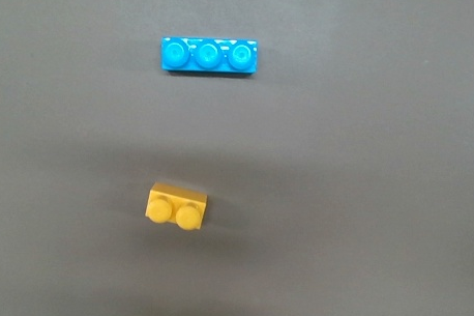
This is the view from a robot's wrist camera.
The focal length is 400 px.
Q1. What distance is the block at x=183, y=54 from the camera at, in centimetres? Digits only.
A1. 38.6

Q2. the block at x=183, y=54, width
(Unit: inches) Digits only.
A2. 1.2

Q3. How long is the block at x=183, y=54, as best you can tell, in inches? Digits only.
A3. 3.6

